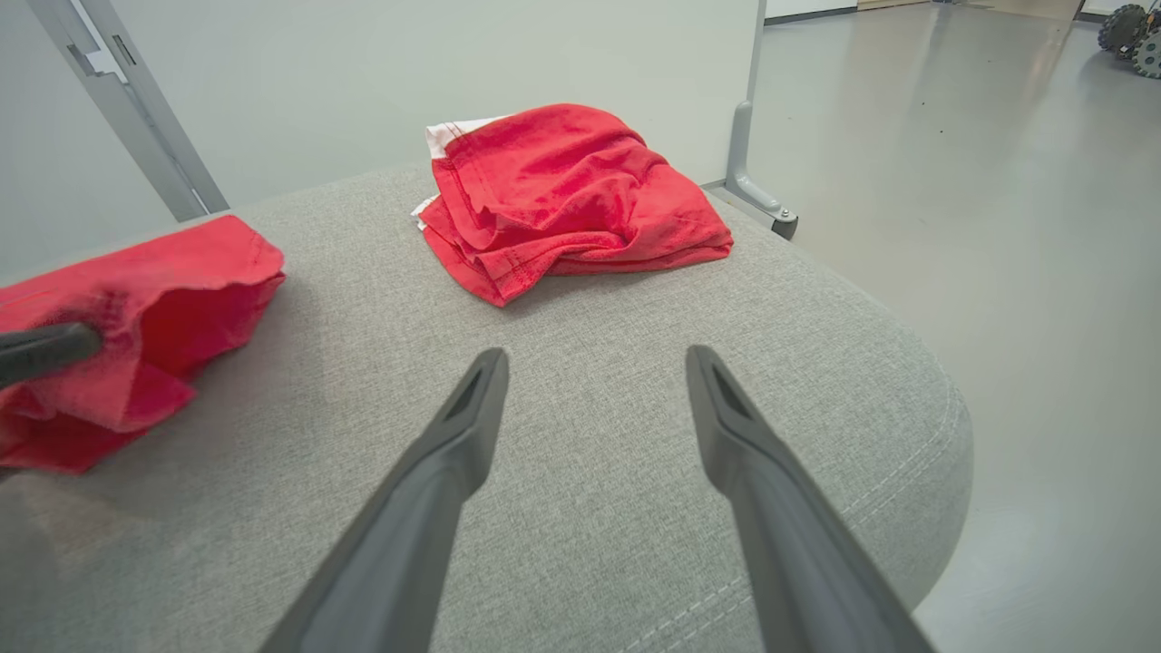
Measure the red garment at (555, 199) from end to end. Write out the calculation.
Real span ≈ 18.3 cm
Opposite edges: (424, 228), (678, 172)
Span in the image = √((678 - 424)² + (228 - 172)²) = 260 px
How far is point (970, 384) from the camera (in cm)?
71.7
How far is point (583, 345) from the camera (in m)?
0.234
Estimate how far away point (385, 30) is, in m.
0.616
